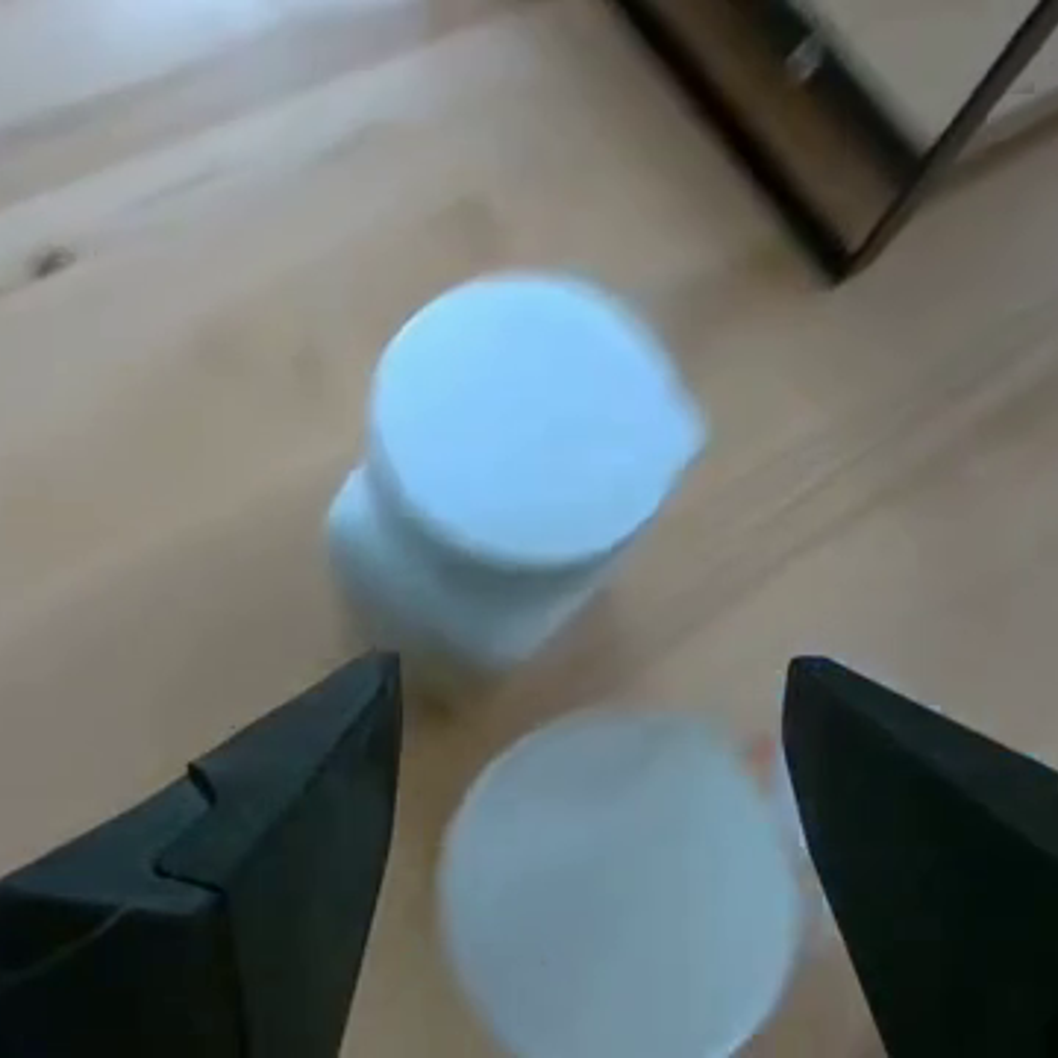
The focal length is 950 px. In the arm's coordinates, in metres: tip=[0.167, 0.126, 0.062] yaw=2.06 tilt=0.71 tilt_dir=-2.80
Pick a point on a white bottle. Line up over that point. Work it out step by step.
White bottle: at (518, 483)
Going straight down, the gripper lands at: (530, 774)
Error right in the picture: about -0.011 m
Error up in the picture: about 0.026 m
Picture right, in the arm's axes = (cos(yaw), sin(yaw)) = (cos(2.06), sin(2.06)) = (-0.470, 0.883)
Picture up, in the arm's axes = (-sin(yaw), cos(yaw)) = (-0.883, -0.470)
Move = error right * picture right + error up * picture up = -0.011 * (-0.470, 0.883) + 0.026 * (-0.883, -0.470) = (-0.018, -0.022) m
New position = tip + move = (0.167, 0.126) + (-0.018, -0.022) = (0.149, 0.104) m
Length of the move = sqrt((-0.018)^2 + (-0.022)^2) = 0.028 m
Lined up to begin with (within 0.02 m)? 0.028 >= 0.02, so no
